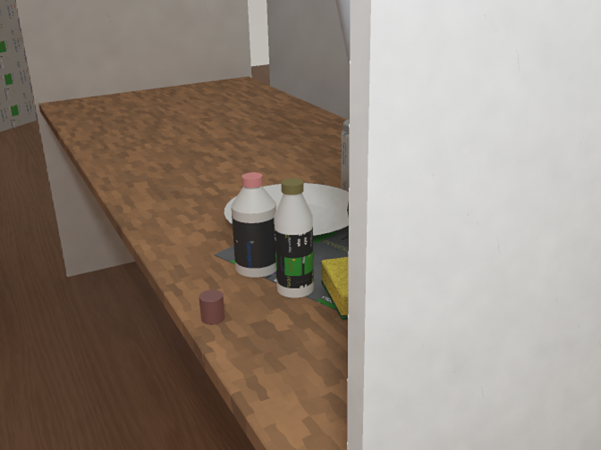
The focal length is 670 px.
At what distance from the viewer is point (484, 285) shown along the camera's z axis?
1.476ft

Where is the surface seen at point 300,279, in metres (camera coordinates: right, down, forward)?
(0.001, 0.077, 0.941)

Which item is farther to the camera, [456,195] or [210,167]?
[210,167]

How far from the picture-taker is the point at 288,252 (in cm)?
92.3

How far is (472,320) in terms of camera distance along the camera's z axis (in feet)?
1.501

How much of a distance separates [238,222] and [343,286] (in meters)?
0.189

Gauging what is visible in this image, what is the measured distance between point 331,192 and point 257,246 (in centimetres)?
31.8

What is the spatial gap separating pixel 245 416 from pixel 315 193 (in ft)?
2.022

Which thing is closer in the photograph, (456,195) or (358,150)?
(358,150)

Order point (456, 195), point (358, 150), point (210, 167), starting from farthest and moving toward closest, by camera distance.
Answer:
point (210, 167), point (456, 195), point (358, 150)

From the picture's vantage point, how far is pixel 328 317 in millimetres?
906

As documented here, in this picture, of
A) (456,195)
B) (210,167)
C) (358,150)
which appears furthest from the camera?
(210,167)

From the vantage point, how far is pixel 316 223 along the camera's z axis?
117.5cm

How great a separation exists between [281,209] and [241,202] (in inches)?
3.42

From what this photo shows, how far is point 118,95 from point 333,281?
4.818 ft

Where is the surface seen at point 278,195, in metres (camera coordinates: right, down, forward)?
(-0.042, -0.055, 1.276)

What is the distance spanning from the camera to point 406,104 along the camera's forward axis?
368mm

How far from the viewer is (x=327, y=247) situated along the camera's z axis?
1.096 meters

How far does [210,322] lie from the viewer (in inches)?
35.16

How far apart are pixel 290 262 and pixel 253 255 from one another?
0.086m

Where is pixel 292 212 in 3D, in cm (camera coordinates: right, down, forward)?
(-1.0, -1.6, 90.5)

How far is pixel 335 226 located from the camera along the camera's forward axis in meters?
1.149
